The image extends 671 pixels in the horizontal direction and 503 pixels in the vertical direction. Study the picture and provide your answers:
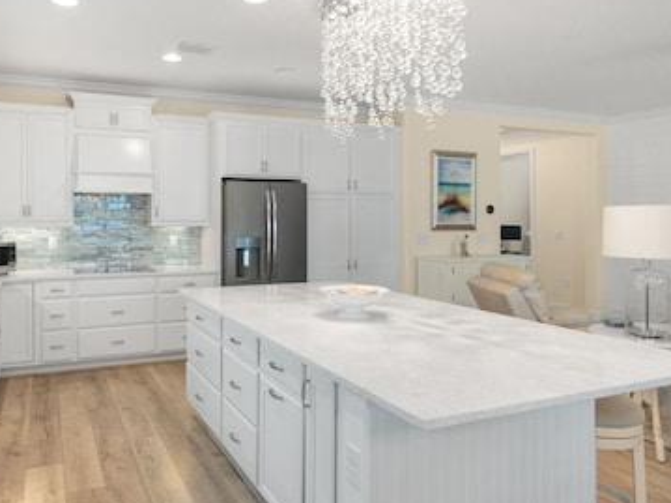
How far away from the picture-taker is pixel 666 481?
3118 mm

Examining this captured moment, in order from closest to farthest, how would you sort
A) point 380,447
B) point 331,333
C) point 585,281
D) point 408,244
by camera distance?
point 380,447
point 331,333
point 408,244
point 585,281

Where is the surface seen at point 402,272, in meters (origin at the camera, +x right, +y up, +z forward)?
(0.67, -0.20, 5.93)

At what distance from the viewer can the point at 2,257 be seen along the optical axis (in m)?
3.88

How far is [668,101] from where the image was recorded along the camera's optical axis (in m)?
6.40

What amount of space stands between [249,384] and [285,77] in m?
3.15

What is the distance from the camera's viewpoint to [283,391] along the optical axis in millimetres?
2148

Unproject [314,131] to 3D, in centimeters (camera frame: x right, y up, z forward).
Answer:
(-25, 123, 525)

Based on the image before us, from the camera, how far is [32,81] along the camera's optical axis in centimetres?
424

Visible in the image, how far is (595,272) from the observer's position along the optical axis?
732 cm

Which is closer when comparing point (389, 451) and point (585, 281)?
point (389, 451)

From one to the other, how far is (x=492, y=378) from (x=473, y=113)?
5030 mm

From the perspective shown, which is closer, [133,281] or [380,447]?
[380,447]

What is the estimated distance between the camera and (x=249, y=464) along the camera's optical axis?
2463 mm

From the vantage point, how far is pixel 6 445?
2.84 meters

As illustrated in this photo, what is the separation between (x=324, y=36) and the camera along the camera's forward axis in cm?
333

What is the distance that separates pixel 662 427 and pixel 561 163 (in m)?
4.77

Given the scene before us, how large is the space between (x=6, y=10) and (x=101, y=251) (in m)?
2.47

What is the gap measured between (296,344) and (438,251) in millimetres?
4343

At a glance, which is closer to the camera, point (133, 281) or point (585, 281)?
point (133, 281)

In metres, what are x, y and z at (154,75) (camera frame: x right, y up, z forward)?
(-1.66, 1.60, 4.39)

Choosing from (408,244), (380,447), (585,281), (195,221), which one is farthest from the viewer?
(585,281)

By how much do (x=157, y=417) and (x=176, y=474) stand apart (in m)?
0.79
